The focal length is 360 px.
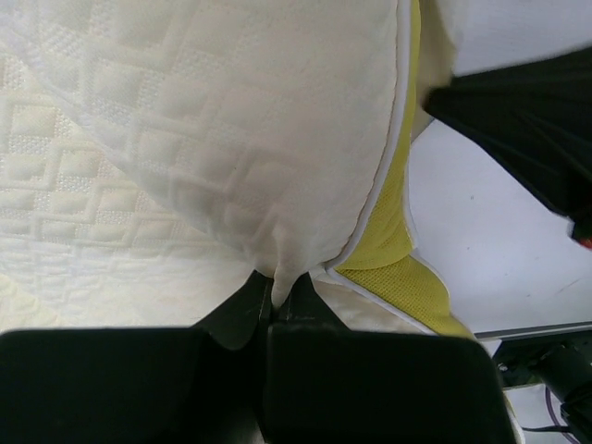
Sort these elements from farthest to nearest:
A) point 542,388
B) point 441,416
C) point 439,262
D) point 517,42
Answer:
point 542,388
point 439,262
point 517,42
point 441,416

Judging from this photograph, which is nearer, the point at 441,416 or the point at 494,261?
the point at 441,416

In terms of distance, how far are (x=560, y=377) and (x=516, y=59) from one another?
43.0cm

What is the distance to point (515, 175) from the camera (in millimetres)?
160

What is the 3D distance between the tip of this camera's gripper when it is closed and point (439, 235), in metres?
0.26

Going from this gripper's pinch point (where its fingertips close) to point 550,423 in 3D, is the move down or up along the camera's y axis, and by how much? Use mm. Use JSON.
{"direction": "down", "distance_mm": 343}

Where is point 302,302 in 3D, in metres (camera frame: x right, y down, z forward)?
(0.002, 0.020, 0.095)

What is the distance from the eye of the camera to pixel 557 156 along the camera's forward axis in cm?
14.7

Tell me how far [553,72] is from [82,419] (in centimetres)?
16.6

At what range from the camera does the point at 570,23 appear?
0.27 meters

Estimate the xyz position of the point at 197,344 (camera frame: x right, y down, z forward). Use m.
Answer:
(-0.011, 0.013, 0.039)

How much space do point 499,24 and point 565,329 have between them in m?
0.45

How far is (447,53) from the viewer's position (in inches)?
10.16

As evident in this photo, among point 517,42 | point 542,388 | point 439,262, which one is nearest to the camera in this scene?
point 517,42

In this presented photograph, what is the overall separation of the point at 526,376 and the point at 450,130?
437 millimetres

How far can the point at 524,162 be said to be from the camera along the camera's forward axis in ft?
0.51

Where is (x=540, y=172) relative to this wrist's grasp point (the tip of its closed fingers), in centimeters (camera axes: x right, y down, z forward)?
(11.2, -4.0, 0.6)

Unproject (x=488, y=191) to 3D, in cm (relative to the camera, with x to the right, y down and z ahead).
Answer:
(18.2, -3.2, 34.1)

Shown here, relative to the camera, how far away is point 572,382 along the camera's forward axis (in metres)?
0.47

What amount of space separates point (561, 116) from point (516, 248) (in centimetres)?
30.5

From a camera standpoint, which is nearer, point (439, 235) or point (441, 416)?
point (441, 416)

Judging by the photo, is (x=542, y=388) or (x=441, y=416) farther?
(x=542, y=388)

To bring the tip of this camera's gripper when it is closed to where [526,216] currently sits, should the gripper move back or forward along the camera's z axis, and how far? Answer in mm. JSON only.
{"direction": "forward", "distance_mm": 221}

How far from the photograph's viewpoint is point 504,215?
0.36m

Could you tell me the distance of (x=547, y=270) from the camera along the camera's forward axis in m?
0.43

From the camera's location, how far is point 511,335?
487mm

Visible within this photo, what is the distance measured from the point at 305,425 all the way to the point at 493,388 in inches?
0.66
